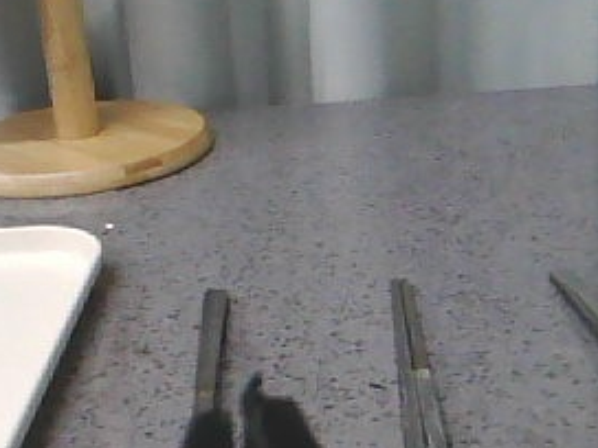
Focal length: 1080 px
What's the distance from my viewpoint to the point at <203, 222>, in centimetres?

49.2 centimetres

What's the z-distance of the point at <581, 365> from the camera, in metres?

0.357 metres

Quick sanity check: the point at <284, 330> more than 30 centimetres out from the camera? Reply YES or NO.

YES

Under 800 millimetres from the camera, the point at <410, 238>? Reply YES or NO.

YES

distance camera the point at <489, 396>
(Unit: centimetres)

34.1 centimetres

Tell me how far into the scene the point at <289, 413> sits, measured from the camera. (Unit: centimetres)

11.2 centimetres

